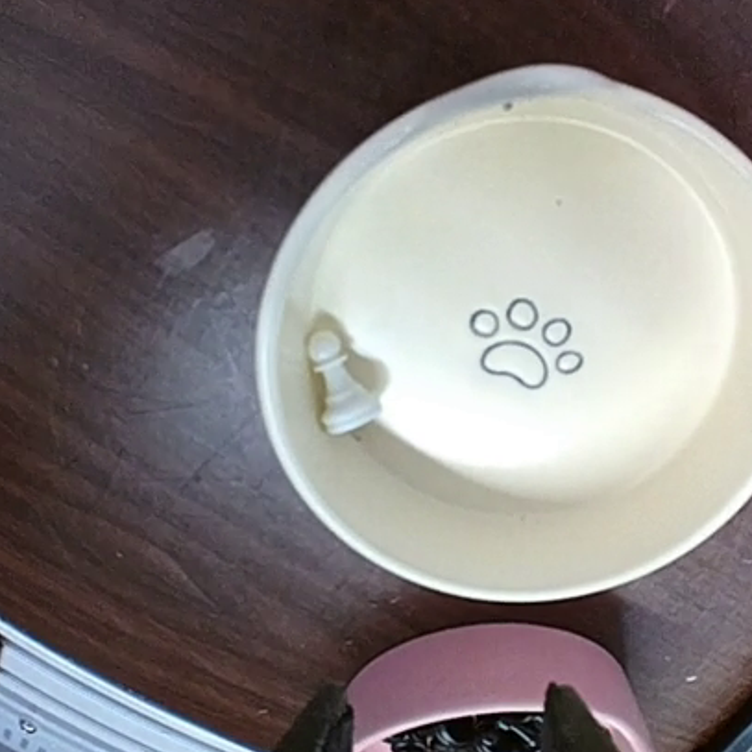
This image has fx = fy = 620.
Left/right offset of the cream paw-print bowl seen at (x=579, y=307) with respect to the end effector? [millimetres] right by 32 millimetres
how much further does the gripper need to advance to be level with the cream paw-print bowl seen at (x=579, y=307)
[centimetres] about 8.4 centimetres
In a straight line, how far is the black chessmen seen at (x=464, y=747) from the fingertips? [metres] about 0.139 metres
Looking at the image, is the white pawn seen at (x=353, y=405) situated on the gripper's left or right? left
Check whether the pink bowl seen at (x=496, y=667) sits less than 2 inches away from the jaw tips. no
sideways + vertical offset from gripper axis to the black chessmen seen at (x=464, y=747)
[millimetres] right by 7 millimetres, then down by 120 millimetres
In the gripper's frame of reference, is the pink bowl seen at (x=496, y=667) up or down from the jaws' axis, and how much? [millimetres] down by 76 millimetres
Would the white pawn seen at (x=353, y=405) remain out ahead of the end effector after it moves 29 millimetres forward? yes
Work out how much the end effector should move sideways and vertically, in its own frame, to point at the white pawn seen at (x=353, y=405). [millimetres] left by 23 millimetres, then up by 22 millimetres
